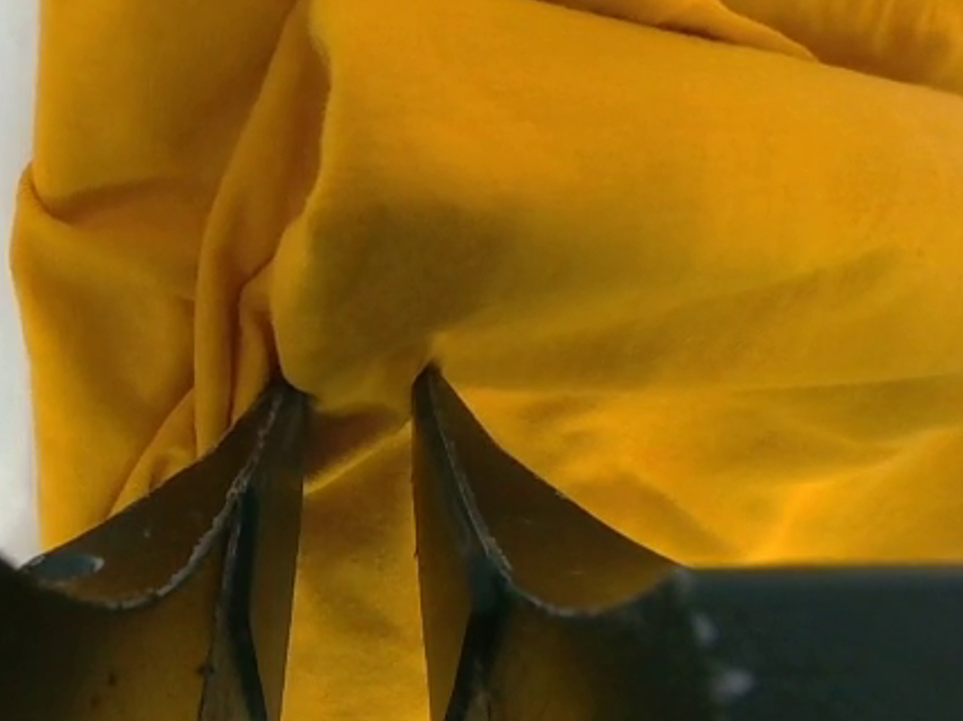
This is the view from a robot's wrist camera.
| fingertip approach distance the cloth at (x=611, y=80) (centimeters) | 2.0 |
| TCP lateral offset to the cloth (centimeters) | 3.6 right |
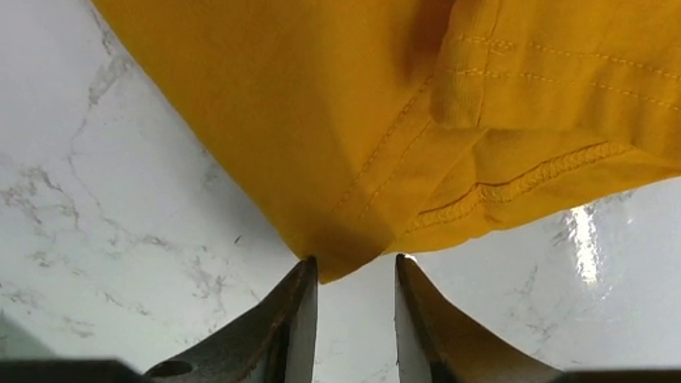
| fingertip approach distance the cloth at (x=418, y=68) (centimeters) | 1.6 |
| TCP lateral offset to the cloth (centimeters) | 1.5 right |
